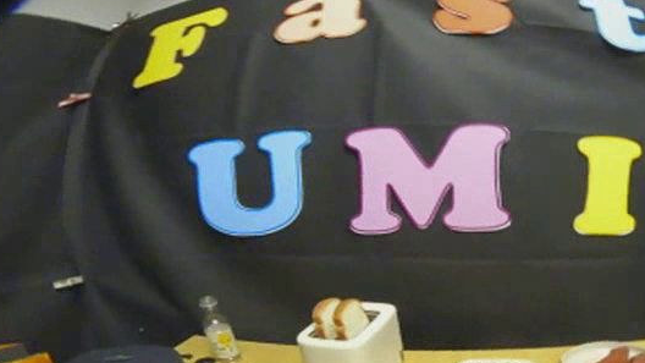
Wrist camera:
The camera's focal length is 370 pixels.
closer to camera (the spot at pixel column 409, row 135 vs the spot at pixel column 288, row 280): the spot at pixel column 409, row 135
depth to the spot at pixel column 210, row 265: 95 centimetres
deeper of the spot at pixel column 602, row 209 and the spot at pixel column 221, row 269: the spot at pixel column 221, row 269
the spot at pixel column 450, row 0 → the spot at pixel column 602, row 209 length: 65 centimetres
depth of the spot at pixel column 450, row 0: 72 centimetres
